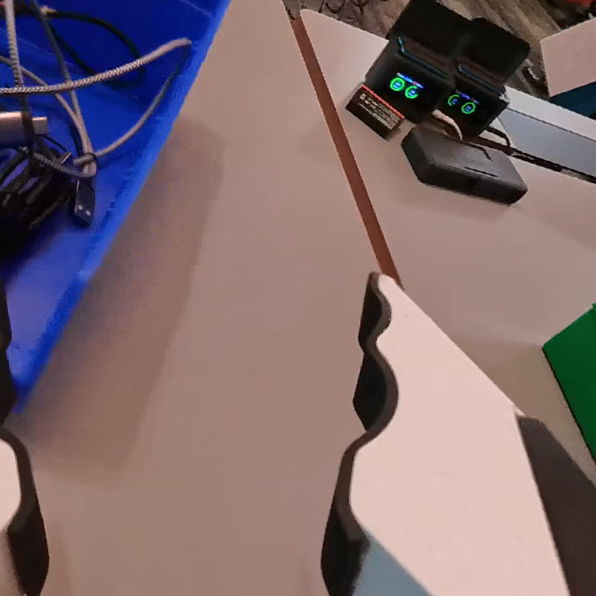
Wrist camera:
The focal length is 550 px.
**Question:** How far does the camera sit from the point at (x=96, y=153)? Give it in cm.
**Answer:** In camera coordinates, the point at (x=96, y=153) has a depth of 33.2 centimeters.

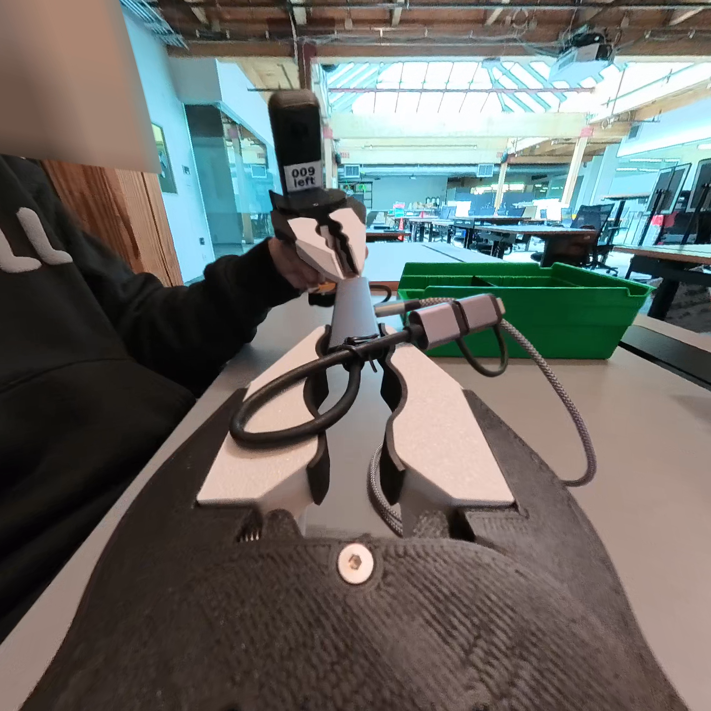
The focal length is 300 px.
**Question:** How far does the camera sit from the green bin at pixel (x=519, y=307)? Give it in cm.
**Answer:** In camera coordinates, the green bin at pixel (x=519, y=307) has a depth of 37.8 centimeters.

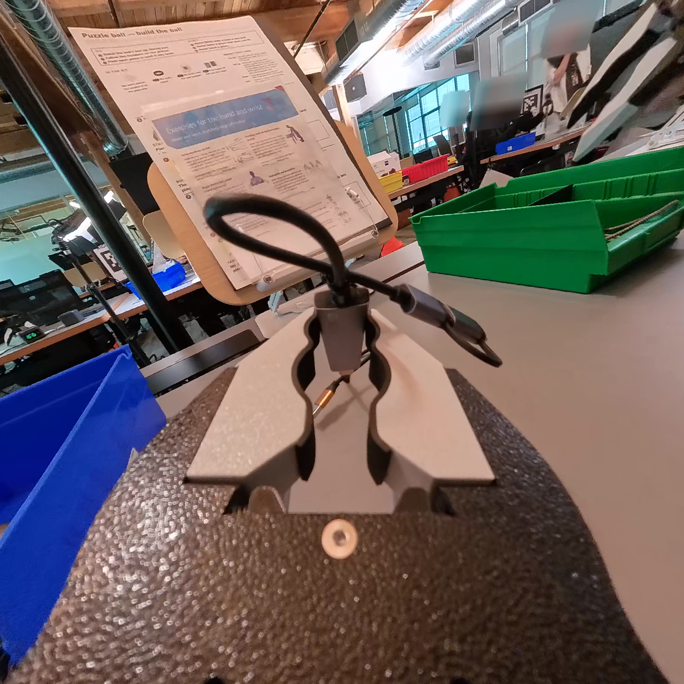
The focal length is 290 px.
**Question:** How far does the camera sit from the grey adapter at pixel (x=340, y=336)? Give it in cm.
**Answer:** In camera coordinates, the grey adapter at pixel (x=340, y=336) has a depth of 13.3 centimeters.

